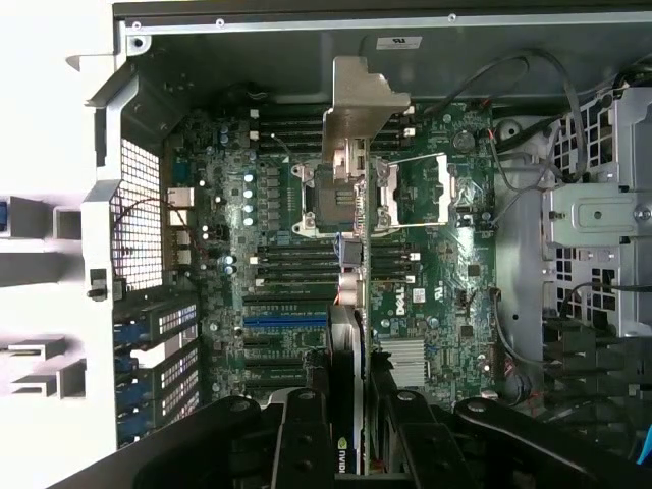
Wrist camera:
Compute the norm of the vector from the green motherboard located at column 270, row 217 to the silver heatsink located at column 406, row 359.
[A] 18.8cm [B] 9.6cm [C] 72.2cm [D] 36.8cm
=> [A] 18.8cm
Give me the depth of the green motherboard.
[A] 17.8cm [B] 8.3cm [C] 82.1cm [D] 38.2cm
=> [D] 38.2cm
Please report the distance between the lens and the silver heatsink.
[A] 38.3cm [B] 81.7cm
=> [A] 38.3cm
